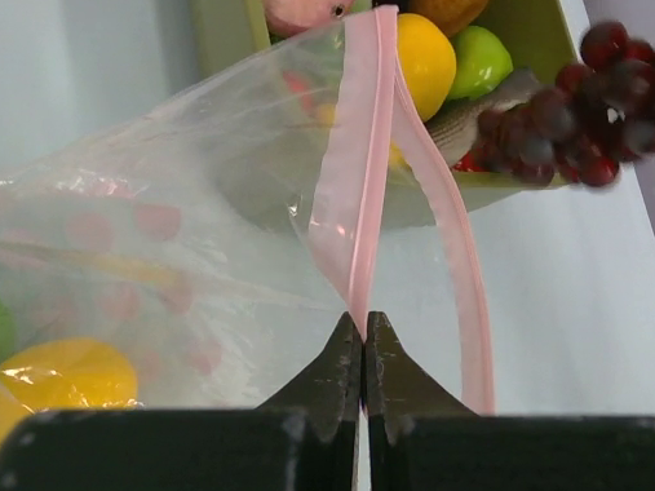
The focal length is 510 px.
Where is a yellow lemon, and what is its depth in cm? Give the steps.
Location: (424, 49)
Edges: (412, 15), (442, 104)
Size in the image = √((442 − 412)² + (104 − 15)²) = 94 px
Physical size ≈ 6.5 cm
Distance from the camera = focal length × physical size / size in the image = 510 × 6.5 / 94 = 35.3 cm
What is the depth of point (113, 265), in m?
0.320
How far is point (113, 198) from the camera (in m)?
0.334
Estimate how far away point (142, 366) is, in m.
0.307
